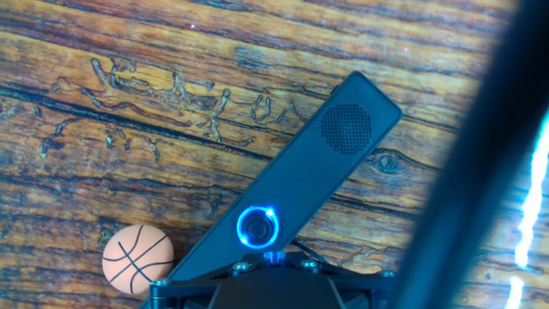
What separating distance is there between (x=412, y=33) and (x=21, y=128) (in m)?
0.392

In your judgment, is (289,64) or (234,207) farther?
(289,64)

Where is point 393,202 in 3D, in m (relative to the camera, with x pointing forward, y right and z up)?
(0.396, 0.118, -0.043)

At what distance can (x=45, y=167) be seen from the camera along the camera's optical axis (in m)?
0.376

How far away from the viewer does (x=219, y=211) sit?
387 mm

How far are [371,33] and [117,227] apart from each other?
0.315 meters

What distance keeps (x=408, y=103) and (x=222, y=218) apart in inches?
8.54

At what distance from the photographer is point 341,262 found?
15.53 inches

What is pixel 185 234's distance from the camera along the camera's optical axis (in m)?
0.386

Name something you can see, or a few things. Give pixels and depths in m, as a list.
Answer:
- orange ball [137,259]: 0.327 m
- speaker [317,171]: 0.333 m

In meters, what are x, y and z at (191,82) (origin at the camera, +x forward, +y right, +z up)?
(0.380, -0.084, 0.075)

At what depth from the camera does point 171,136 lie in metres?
0.381

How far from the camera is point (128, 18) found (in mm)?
374

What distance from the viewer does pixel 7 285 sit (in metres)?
0.378

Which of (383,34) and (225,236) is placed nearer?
(225,236)

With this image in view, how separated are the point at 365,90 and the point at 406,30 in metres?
0.104

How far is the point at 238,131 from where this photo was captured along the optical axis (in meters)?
0.385
